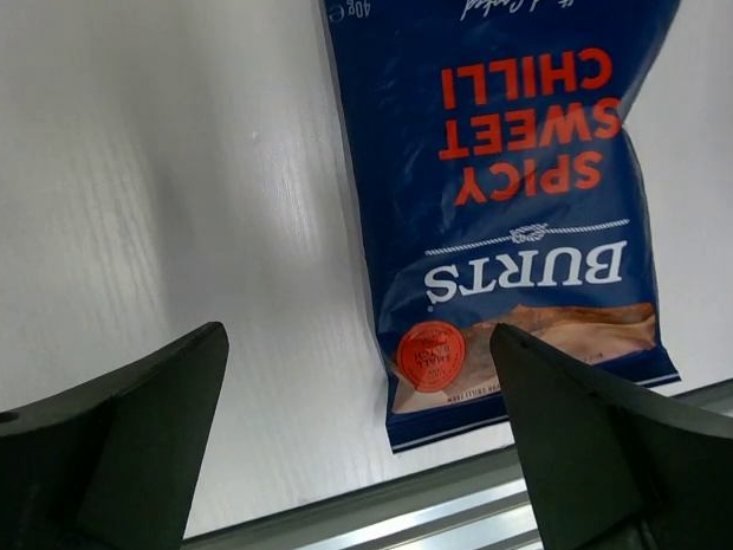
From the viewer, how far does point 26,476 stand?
0.062 m

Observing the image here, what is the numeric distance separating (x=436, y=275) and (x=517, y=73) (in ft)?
0.247

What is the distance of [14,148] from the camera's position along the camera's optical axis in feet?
0.478

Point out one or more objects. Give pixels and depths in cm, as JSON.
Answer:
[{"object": "silver metal rail", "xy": [461, 511], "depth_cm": 23.8}]

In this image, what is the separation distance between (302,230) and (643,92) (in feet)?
0.525

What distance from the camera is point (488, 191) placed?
0.164 meters

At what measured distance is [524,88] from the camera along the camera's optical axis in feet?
0.505

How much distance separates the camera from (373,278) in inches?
7.13

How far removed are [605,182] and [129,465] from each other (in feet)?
0.552

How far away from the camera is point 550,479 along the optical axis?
0.355ft

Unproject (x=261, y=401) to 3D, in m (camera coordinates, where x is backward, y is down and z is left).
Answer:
(-0.191, 0.053, 0.044)

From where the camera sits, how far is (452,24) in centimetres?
15.0

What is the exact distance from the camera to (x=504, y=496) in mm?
243

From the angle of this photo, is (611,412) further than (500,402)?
No

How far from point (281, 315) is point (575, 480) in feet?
0.396

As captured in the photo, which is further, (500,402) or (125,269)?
(500,402)

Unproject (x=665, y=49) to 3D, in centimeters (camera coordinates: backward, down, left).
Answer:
(-19.6, -9.7, -12.8)

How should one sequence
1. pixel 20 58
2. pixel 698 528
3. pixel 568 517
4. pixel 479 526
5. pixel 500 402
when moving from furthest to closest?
pixel 479 526
pixel 500 402
pixel 20 58
pixel 568 517
pixel 698 528
